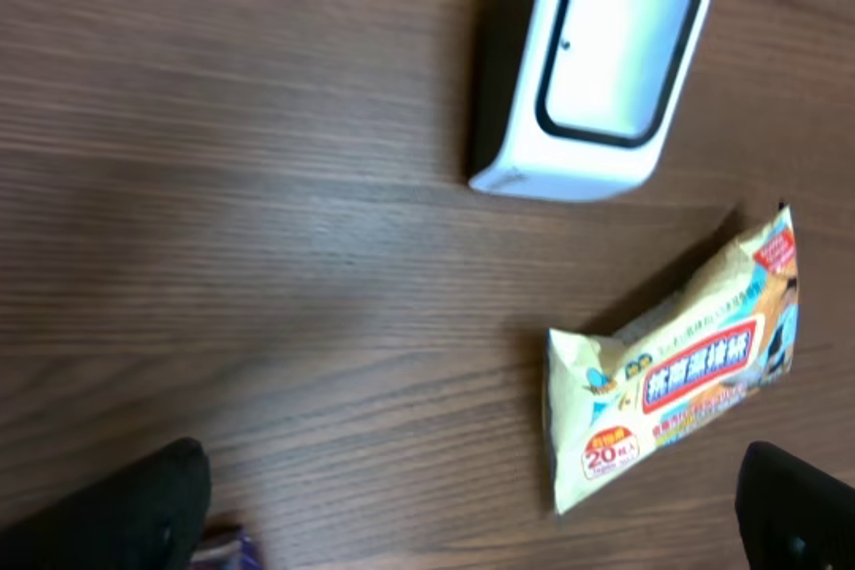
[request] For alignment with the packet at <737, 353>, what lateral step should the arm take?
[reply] 17.8 centimetres right
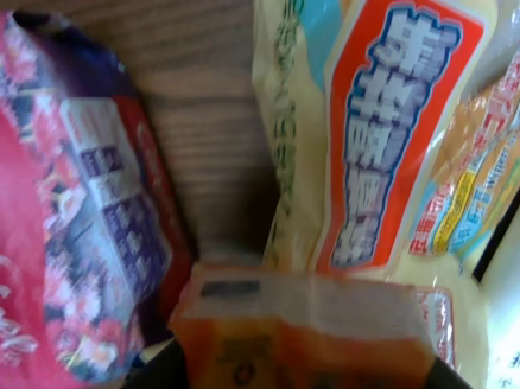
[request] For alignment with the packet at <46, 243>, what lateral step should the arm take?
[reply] 7.8 centimetres left
